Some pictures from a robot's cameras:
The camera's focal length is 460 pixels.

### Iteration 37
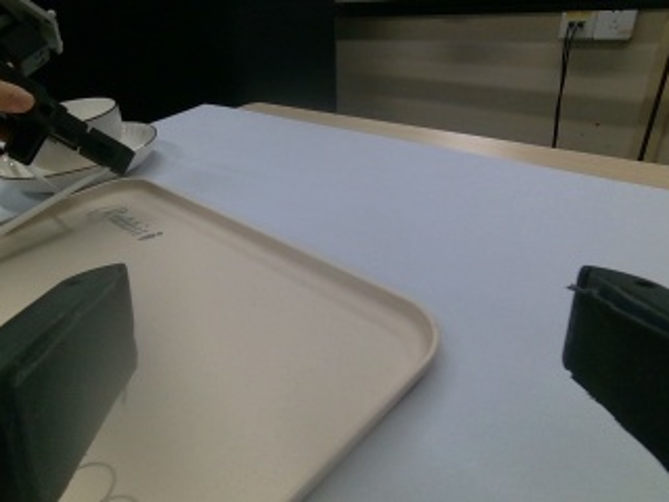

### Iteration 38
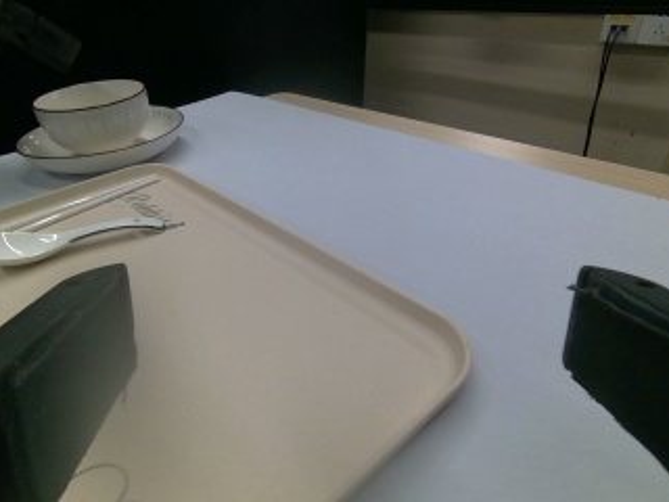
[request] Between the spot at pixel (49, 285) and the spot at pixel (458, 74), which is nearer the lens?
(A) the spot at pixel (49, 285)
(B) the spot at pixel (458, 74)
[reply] A
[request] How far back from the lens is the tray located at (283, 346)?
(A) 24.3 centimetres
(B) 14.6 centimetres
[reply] A
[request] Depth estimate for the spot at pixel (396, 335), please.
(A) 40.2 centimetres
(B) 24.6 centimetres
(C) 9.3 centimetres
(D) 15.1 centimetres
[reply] B
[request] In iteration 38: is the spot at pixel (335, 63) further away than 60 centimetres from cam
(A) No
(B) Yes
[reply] B
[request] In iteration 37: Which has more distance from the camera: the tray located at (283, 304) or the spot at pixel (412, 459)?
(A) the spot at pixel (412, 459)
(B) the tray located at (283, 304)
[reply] B
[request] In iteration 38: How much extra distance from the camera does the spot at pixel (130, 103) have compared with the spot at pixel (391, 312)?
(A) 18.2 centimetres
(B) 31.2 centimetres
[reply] A
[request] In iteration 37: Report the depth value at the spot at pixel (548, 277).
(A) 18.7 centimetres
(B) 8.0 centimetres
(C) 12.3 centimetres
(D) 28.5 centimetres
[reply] D
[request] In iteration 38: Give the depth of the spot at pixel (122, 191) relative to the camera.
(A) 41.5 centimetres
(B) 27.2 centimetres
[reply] A
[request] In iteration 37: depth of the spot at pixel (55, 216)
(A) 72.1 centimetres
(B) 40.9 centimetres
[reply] B
